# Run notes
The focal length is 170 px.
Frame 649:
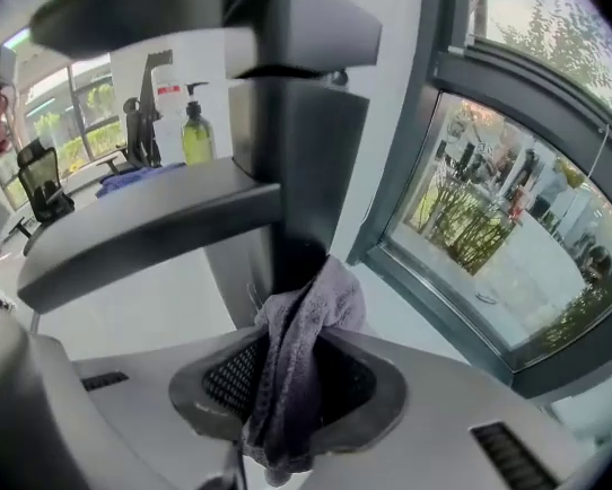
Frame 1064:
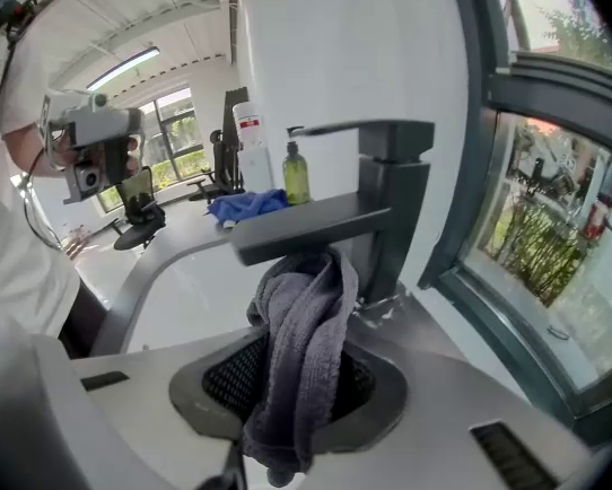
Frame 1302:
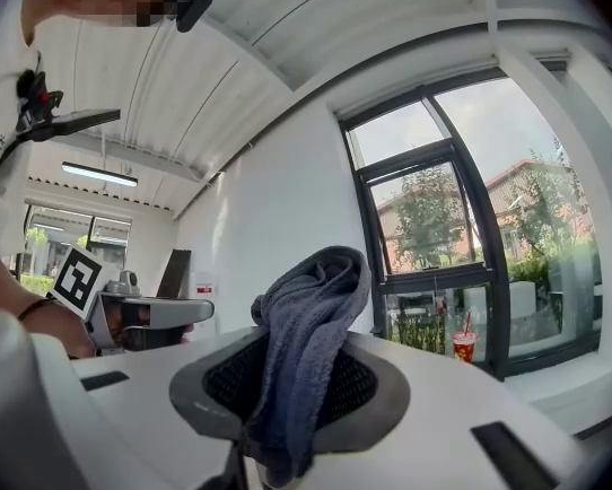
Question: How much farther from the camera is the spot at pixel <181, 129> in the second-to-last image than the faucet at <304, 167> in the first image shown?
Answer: 2.787m

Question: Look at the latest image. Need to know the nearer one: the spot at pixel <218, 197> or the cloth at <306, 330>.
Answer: the cloth at <306, 330>

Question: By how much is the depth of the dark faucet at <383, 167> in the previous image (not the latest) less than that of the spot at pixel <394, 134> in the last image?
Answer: 1.103m

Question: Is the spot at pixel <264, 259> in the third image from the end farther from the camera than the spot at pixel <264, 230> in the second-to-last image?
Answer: nope

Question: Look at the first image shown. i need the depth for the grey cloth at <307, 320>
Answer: ~0.088m

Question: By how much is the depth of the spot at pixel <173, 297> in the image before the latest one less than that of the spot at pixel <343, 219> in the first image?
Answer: 0.204m

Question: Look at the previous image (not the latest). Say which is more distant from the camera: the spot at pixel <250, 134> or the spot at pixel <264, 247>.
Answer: the spot at pixel <250, 134>

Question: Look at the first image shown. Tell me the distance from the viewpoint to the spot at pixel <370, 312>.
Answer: ~0.502m

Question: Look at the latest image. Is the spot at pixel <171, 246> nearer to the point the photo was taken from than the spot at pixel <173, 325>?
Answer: nope

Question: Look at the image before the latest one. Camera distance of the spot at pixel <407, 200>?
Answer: ~0.113m

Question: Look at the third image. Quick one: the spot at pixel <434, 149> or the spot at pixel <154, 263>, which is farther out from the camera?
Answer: the spot at pixel <154, 263>

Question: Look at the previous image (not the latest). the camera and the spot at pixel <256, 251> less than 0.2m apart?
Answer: yep

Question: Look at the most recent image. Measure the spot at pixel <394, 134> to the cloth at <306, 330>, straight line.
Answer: ~1.651m

